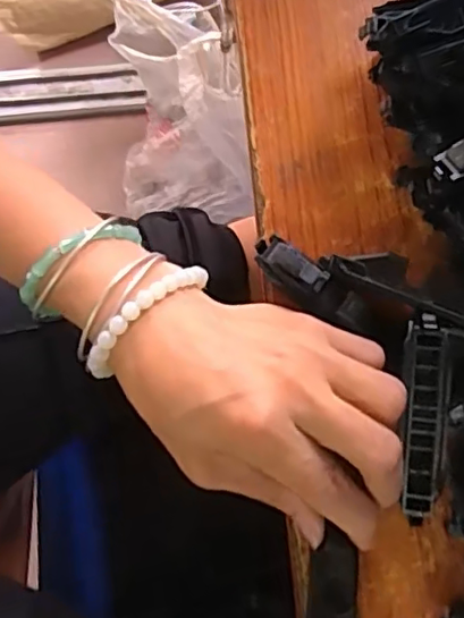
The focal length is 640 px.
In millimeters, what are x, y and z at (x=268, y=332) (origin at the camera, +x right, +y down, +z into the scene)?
(16, 8, 278)

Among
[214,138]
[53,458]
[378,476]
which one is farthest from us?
[214,138]

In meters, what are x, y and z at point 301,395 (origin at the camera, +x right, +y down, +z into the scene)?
(0.027, 0.030, 0.259)

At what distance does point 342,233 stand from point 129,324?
10.8 cm

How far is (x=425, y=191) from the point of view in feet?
0.929

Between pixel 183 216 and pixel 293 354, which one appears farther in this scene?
pixel 183 216

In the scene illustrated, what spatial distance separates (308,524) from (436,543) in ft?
0.189

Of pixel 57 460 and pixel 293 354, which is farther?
pixel 57 460

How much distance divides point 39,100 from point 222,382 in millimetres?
797

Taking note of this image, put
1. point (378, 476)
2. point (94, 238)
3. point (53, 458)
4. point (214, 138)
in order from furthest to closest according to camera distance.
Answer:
point (214, 138), point (53, 458), point (94, 238), point (378, 476)

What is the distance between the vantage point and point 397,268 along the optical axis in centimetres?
29.2

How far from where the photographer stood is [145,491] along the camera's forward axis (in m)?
0.511

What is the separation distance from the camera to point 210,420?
0.852 ft

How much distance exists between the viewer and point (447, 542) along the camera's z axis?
29.5 cm

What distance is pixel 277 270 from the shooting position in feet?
0.971

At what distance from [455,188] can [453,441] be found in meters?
0.110

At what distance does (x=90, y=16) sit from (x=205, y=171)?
1.048 ft

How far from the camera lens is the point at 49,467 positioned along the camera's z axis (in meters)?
0.503

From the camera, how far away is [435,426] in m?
0.280

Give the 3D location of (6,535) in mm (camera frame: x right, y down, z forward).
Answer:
(-171, 165, 573)

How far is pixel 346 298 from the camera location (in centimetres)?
29.0

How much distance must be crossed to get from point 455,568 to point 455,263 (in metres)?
0.124

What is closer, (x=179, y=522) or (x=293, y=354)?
(x=293, y=354)
